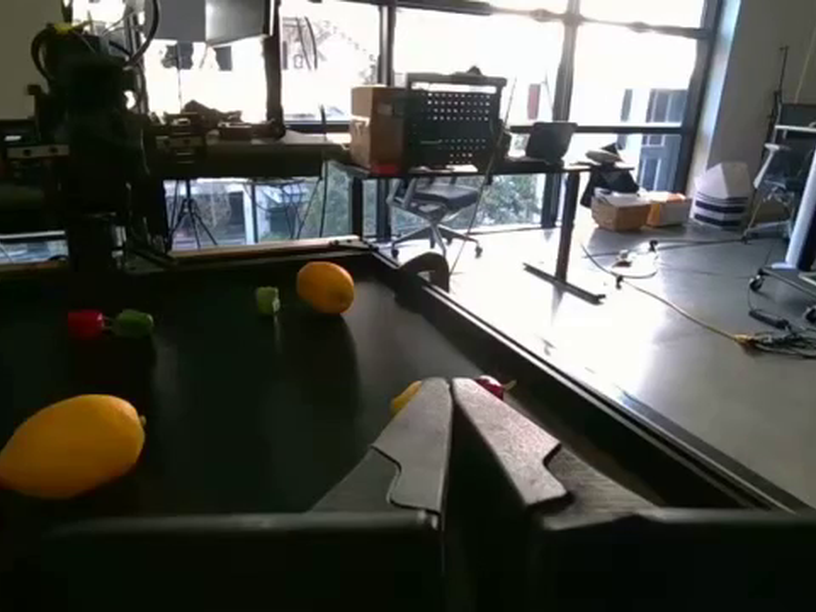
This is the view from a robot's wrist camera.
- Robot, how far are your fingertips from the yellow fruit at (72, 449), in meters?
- The gap is 0.294 m.
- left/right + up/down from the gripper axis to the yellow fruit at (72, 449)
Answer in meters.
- Move 0.202 m to the left and 0.131 m down.
